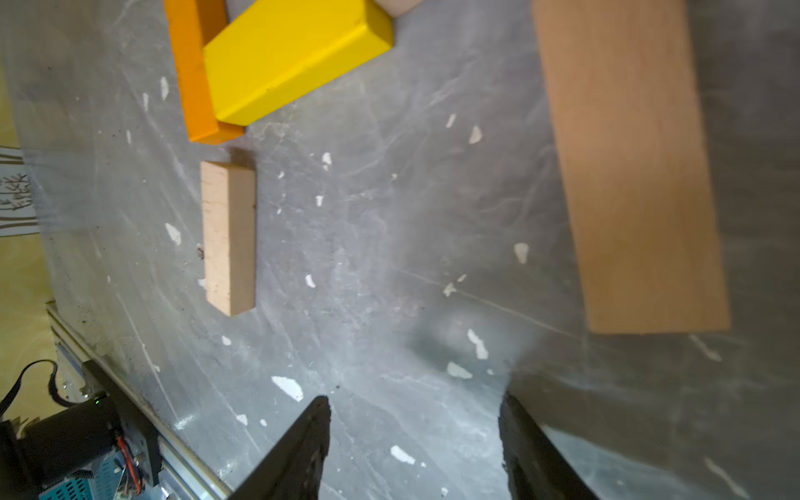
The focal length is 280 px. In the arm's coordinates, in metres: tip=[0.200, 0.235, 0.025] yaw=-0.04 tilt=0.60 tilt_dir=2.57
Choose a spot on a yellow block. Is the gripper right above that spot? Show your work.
Yellow block: pixel (290, 46)
Going straight down, the gripper lands at: (436, 379)
Offset right in the picture ≈ -0.053 m
Offset up in the picture ≈ 0.118 m
Picture right, in the arm's axes = (cos(yaw), sin(yaw)) = (cos(-0.04), sin(-0.04)) = (0.999, -0.040)
Picture up, in the arm's axes = (-sin(yaw), cos(yaw)) = (0.040, 0.999)
Move = offset right × picture right + offset up × picture up = -0.053 × (0.999, -0.040) + 0.118 × (0.040, 0.999) = (-0.048, 0.120) m
Goal = tip + move = (0.200, 0.235) + (-0.048, 0.120) = (0.152, 0.355) m
Length of the move = √((-0.048)² + 0.120²) = 0.129 m
Lined up (within 0.02 m)? 0.129 ≥ 0.02, so no
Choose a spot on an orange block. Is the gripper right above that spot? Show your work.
Orange block: pixel (198, 18)
Going straight down, the gripper lands at: (436, 379)
Offset right in the picture ≈ -0.114 m
Offset up in the picture ≈ 0.142 m
Picture right, in the arm's axes = (cos(yaw), sin(yaw)) = (cos(-0.04), sin(-0.04)) = (0.999, -0.040)
Picture up, in the arm's axes = (-sin(yaw), cos(yaw)) = (0.040, 0.999)
Move = offset right × picture right + offset up × picture up = -0.114 × (0.999, -0.040) + 0.142 × (0.040, 0.999) = (-0.108, 0.146) m
Goal = tip + move = (0.200, 0.235) + (-0.108, 0.146) = (0.092, 0.381) m
Length of the move = √((-0.108)² + 0.146²) = 0.182 m
Lined up (within 0.02 m)? 0.182 ≥ 0.02, so no
